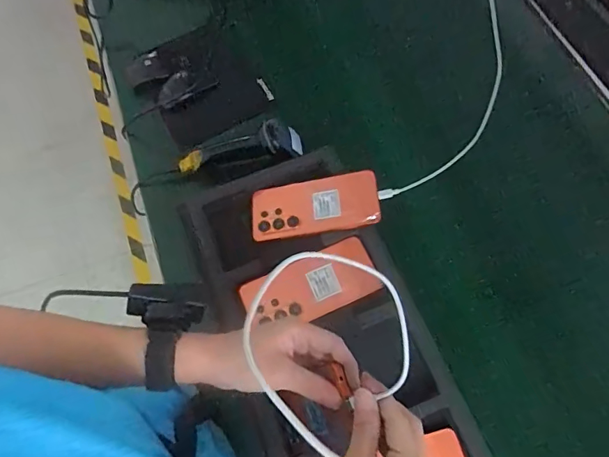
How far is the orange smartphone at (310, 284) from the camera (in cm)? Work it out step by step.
Edge pixels: (245, 309), (368, 254)
True size parallel to the image plane ≈ 17.0 cm
Apparent size = √((368 - 245)² + (309 - 254)²) = 135 px
Focal length ≈ 440 px
Distance from the camera = focal length × true size / apparent size = 440 × 17.0 / 135 = 55.4 cm
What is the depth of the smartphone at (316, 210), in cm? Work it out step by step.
Edge pixels: (251, 221), (379, 197)
True size parallel to the image plane ≈ 17.2 cm
Apparent size = √((379 - 251)² + (221 - 197)²) = 130 px
Distance from the camera = focal length × true size / apparent size = 440 × 17.2 / 130 = 58.2 cm
